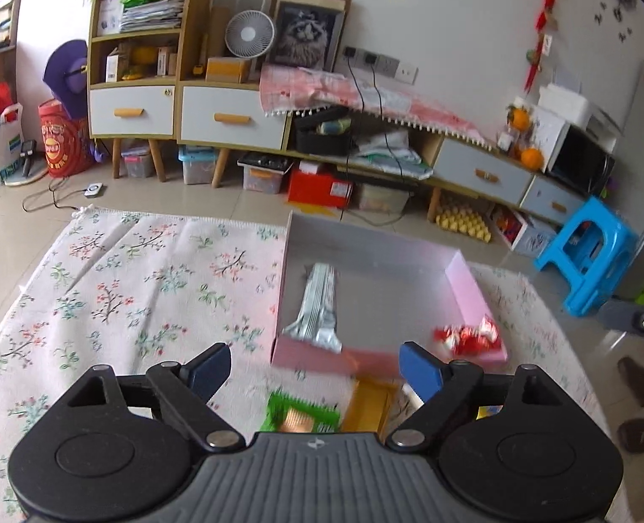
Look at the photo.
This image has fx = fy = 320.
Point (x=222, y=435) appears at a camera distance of 5.8 cm.
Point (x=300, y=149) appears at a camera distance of 101.6 cm.
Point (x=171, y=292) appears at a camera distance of 30.5 cm.
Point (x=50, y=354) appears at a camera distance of 20.6 cm.
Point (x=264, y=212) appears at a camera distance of 106.0 cm.
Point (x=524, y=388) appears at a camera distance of 7.9 cm.
